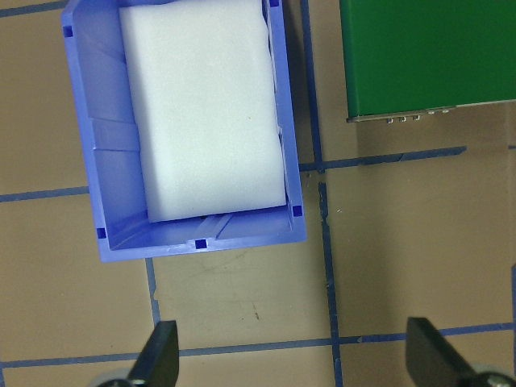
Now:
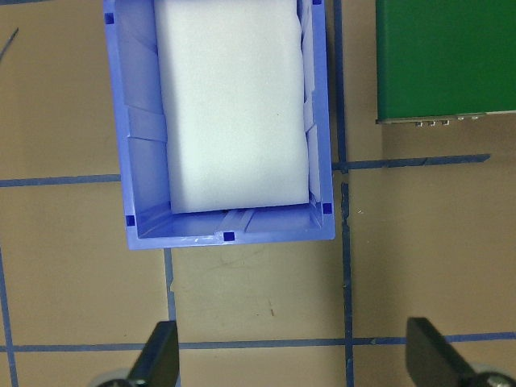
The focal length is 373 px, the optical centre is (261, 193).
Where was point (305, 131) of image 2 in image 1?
[278, 133]
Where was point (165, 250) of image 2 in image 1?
[146, 259]
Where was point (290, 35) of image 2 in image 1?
[257, 38]
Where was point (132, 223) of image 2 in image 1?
[103, 236]
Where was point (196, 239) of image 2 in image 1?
[168, 248]
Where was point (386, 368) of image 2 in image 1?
[374, 365]
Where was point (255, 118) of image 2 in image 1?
[226, 122]
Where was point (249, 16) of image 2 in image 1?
[215, 21]
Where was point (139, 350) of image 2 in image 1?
[126, 360]
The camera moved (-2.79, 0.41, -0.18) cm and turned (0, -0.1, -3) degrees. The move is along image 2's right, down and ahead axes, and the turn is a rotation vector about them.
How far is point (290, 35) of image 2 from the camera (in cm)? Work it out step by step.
Match in image 1: (257, 38)
Lens distortion: small
Without the rotation = (257, 38) rotated by (0, 0.1, 3) degrees = (266, 38)
Parallax in x = 266 - 290 = -24 px
Pixels from centre = 266 - 261 = 5 px
Depth = (focal length * move right - pixels from centre * move ahead) / parallax = (373 * (-2.79) - 5 * (-0.18)) / (-24) = (-1040.67 - (-0.9)) / (-24) = -1039.77 / (-24) = 43.3 cm
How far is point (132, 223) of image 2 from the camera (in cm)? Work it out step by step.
Match in image 1: (103, 236)
Lens distortion: small
Without the rotation = (103, 236) rotated by (0, 0.1, 3) degrees = (102, 228)
Parallax in x = 102 - 132 = -30 px
Pixels from centre = 102 - 261 = -159 px
Depth = (focal length * move right - pixels from centre * move ahead) / parallax = (373 * (-2.79) - (-159) * (-0.18)) / (-30) = (-1040.67 - 28.62) / (-30) = -1069.29 / (-30) = 35.6 cm
